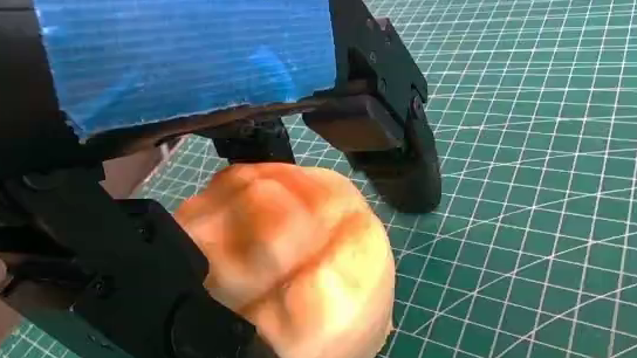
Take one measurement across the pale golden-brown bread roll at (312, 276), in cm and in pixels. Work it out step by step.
Real size ~ 6.8 cm
Opposite edges: (225, 168), (375, 354)
Apparent size = sqrt((375 - 225)**2 + (354 - 168)**2) = 239 px
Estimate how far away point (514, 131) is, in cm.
18.8
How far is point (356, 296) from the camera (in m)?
0.116
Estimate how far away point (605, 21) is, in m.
0.218
